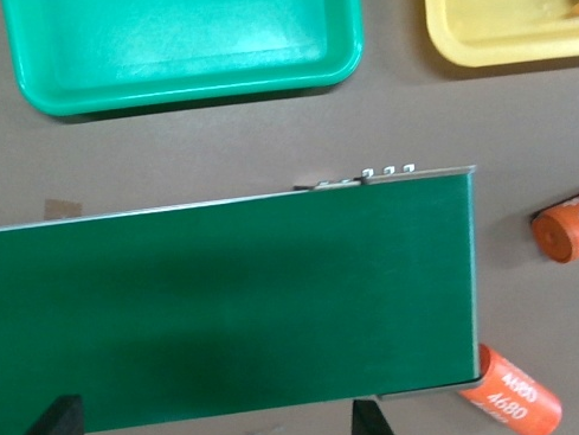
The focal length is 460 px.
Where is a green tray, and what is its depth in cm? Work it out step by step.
Position in the image: (110, 33)
Endpoints: (8, 36), (361, 36)
Size in the image = 361 - 8 = 353 px
Physical size ≈ 25.3 cm
Distance = focal length × physical size / size in the image = 460 × 25.3 / 353 = 33.0 cm
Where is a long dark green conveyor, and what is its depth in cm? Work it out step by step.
Position in the image: (218, 307)
Endpoints: (157, 209), (184, 417)
Size in the image = √((184 - 157)² + (417 - 209)²) = 210 px
Physical size ≈ 14.6 cm
Distance = focal length × physical size / size in the image = 460 × 14.6 / 210 = 32.0 cm
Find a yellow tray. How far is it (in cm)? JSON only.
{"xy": [497, 10], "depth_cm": 35.8}
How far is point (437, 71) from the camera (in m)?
0.36
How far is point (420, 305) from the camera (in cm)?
32.1
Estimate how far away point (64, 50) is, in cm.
34.7
